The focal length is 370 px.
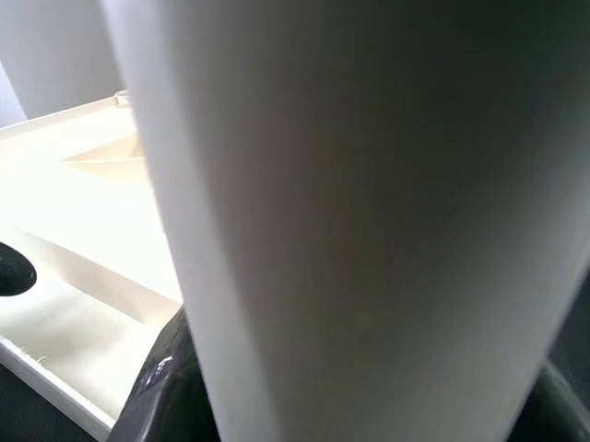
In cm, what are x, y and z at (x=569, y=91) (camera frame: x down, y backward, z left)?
(-1.4, -4.3, -3.2)

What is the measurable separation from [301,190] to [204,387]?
1.52 inches

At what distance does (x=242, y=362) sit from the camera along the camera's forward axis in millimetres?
59

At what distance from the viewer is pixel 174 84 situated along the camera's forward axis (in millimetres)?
44

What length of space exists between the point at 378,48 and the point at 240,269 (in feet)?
0.110

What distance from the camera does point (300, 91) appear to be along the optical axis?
0.144 feet

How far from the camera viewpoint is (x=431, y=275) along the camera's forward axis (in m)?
0.049

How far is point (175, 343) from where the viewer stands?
0.209 feet

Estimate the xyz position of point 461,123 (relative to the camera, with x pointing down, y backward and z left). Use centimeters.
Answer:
(-1.0, -4.2, -1.9)

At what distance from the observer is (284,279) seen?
0.051 meters

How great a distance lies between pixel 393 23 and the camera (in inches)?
1.52

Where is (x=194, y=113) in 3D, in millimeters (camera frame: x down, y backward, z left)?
(-13, -47, 13)

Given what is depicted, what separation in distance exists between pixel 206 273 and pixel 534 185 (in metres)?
0.047

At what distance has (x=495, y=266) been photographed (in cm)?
5.1

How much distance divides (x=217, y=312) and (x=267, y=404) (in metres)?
0.017

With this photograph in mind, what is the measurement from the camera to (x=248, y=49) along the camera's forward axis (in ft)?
0.140
